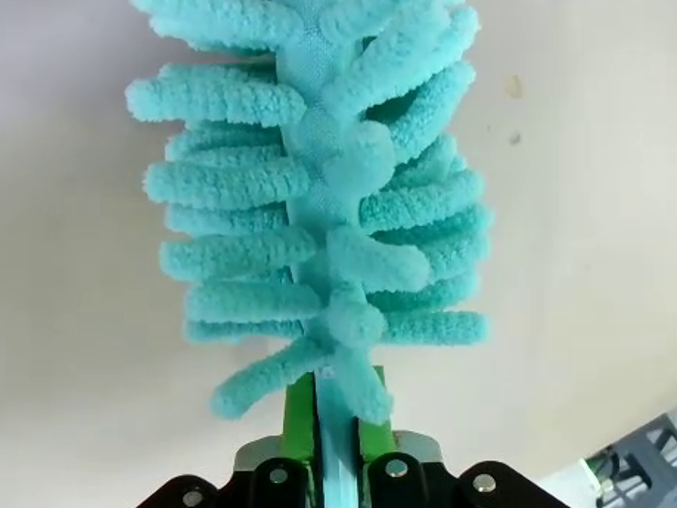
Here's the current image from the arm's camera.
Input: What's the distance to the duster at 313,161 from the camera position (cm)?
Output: Depth: 10.6 cm.
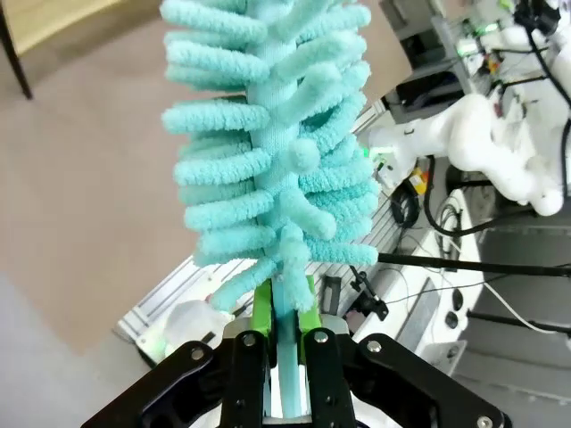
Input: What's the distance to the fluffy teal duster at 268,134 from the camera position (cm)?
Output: Depth: 10.5 cm.
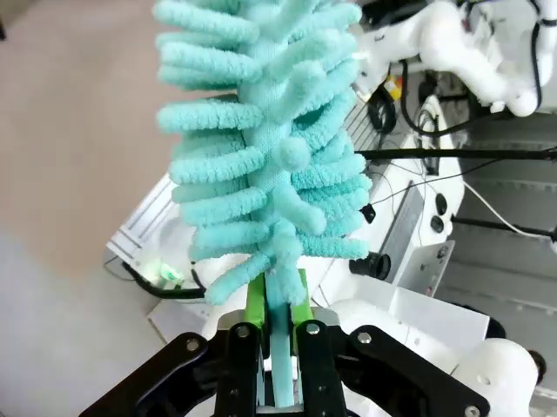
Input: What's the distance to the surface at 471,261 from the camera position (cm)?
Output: Depth: 244.7 cm.
